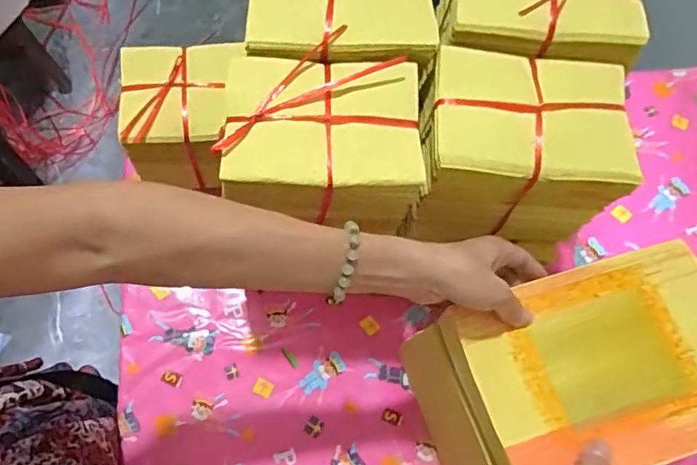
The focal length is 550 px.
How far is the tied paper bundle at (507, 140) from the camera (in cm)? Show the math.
Edges: (424, 154), (636, 154)
Actual size ≈ 19.9 cm
Apparent size = 636 - 424 = 212 px
Depth = focal length · actual size / apparent size = 550 · 19.9 / 212 = 51.6 cm
